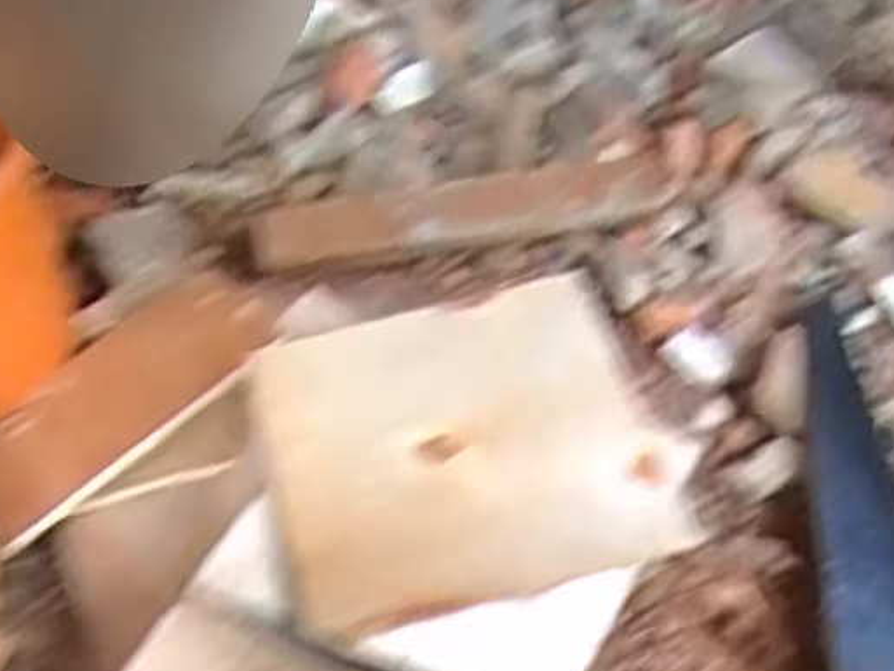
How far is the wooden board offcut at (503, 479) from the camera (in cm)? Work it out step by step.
Edges: (282, 550), (699, 445)
Real span ≈ 25.7 cm
Apparent span = sqrt((699 - 282)^2 + (550 - 445)^2) = 430 px
Focal length ≈ 1090 px
Depth = focal length * real span / apparent span = 1090 * 25.7 / 430 = 65.1 cm
